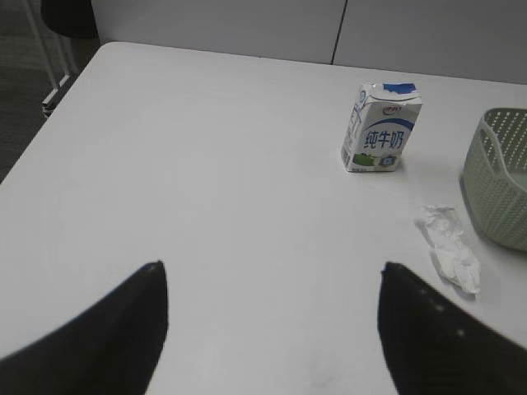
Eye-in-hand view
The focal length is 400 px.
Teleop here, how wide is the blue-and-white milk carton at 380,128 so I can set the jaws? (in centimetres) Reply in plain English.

A gripper closing on the blue-and-white milk carton at 380,128 needs an opening of about 7.3 centimetres.

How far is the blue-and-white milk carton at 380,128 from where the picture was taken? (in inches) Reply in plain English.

The estimated depth of the blue-and-white milk carton at 380,128 from the camera is 18.6 inches.

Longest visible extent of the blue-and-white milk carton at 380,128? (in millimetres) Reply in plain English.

Physically, the blue-and-white milk carton at 380,128 is about 115 millimetres in length.

